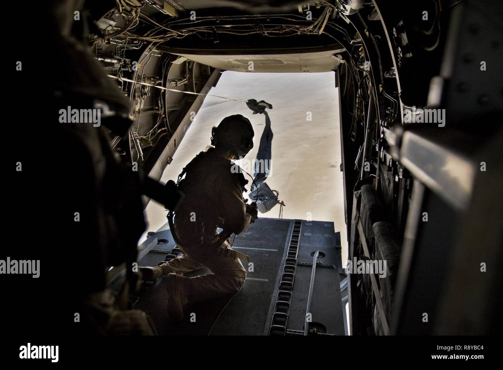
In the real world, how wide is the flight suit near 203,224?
1.7 ft

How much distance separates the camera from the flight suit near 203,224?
9.2 ft

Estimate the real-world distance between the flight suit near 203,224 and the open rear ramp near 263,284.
2.5 ft

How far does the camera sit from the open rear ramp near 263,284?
10.4 ft

